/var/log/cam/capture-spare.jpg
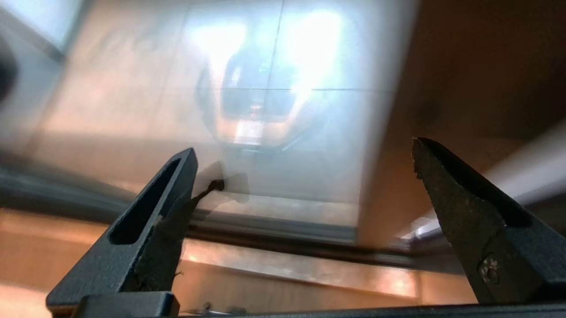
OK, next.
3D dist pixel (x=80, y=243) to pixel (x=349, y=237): 42.8 inches
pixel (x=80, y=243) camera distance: 46.5 inches
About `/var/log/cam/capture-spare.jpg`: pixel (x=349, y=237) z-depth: 40.8 inches
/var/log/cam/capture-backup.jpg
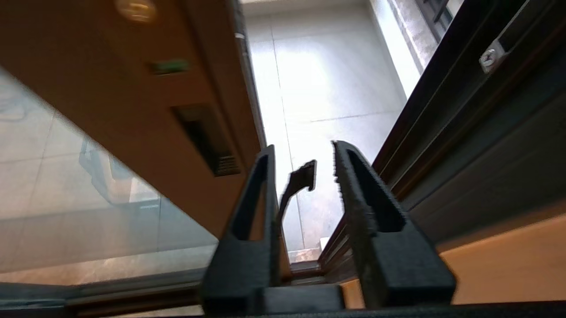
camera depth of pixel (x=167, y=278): 42.5 inches
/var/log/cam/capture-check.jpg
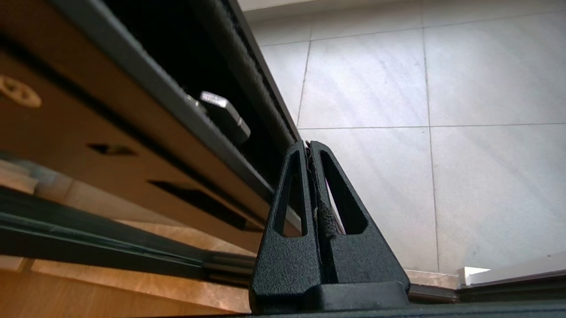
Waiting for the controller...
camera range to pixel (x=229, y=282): 48.0 inches
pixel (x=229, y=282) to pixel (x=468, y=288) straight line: 34.5 inches
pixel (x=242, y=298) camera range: 46.5 inches
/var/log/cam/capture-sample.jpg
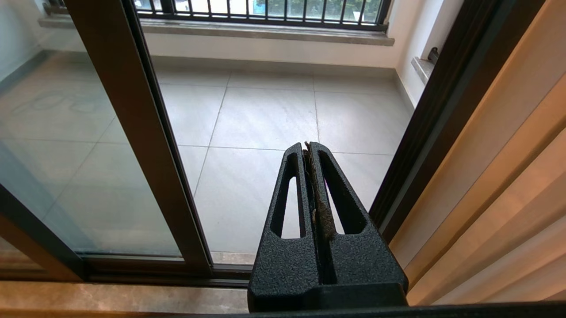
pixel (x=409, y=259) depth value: 28.2 inches
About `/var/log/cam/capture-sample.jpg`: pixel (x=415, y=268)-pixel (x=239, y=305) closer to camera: Pixel (x=415, y=268)
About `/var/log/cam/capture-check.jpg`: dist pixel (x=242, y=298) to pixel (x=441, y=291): 29.3 inches
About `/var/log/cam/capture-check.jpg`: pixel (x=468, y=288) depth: 34.7 inches
